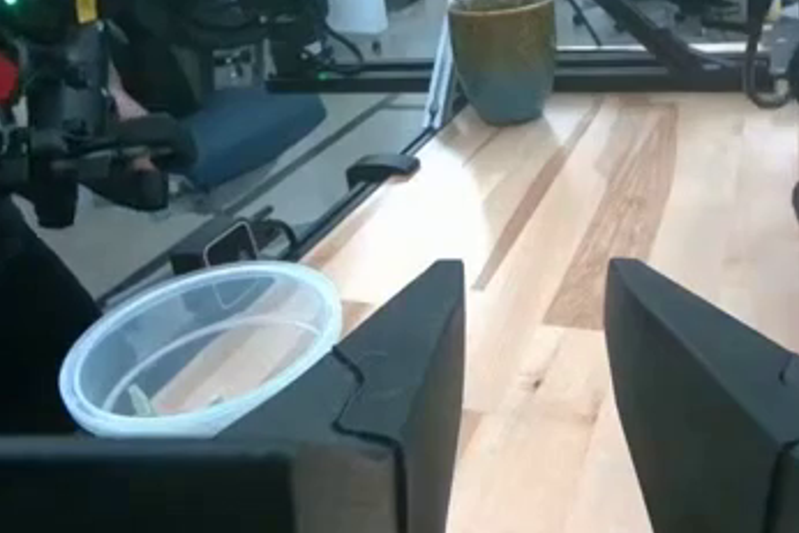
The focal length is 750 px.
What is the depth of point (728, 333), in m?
0.078
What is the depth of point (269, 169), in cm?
186.4
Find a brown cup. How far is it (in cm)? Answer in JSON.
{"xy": [499, 19], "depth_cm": 66.6}
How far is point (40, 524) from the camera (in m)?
0.035
